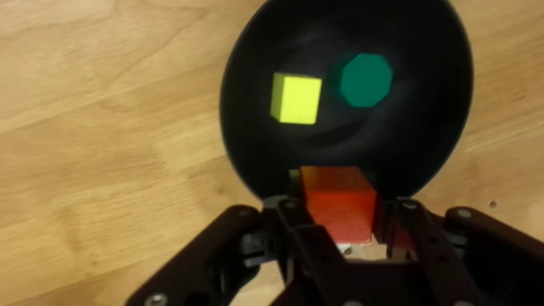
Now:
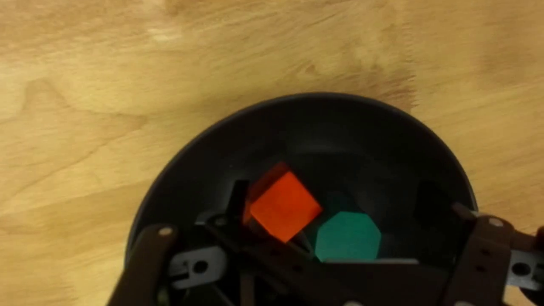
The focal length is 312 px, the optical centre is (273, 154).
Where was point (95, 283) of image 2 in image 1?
[177, 150]
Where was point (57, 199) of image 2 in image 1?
[144, 82]
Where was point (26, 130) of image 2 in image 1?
[118, 25]
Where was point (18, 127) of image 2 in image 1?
[111, 23]
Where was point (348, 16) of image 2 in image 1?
out of view
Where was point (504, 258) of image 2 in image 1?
on the gripper
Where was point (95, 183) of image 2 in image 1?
[171, 67]
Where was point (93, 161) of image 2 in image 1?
[169, 49]
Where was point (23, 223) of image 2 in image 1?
[122, 103]
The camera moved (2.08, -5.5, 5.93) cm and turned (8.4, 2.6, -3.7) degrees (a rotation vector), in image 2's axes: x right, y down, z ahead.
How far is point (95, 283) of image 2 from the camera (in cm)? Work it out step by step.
Match in image 1: (177, 150)
Lens distortion: small
Without the rotation = (177, 150) rotated by (-8.4, -2.6, 3.7) degrees = (159, 189)
Shift in y = 189 − 283 = -94 px
Pixels from centre = 189 − 154 = 35 px
Depth = (focal length × move down − pixels from centre × move ahead) ÷ shift = (312 × (-5.5) − 35 × 5.93) ÷ (-94) = (-1716 − 207.55) ÷ (-94) = -1923.55 ÷ (-94) = 20.5 cm
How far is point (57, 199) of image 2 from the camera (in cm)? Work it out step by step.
Match in image 1: (144, 82)
Lens distortion: small
Without the rotation = (144, 82) rotated by (-8.4, -2.6, 3.7) degrees = (134, 119)
Shift in y = 119 − 199 = -80 px
Pixels from centre = 119 − 154 = -35 px
Depth = (focal length × move down − pixels from centre × move ahead) ÷ shift = (312 × (-5.5) − (-35) × 5.93) ÷ (-80) = (-1716 − (-207.55)) ÷ (-80) = -1508.45 ÷ (-80) = 18.9 cm
